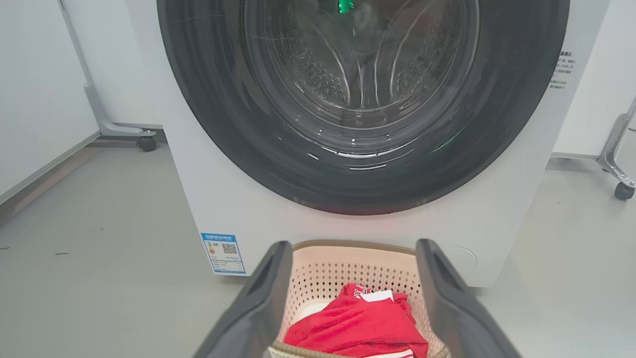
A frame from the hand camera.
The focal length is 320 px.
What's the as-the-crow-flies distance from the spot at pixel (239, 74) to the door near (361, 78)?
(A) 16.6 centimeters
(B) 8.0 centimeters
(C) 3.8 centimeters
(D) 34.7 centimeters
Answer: (A) 16.6 centimeters
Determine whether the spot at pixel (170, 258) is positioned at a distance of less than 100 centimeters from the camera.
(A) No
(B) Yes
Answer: (B) Yes
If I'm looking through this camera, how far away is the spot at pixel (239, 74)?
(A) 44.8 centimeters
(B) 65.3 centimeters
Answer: (A) 44.8 centimeters
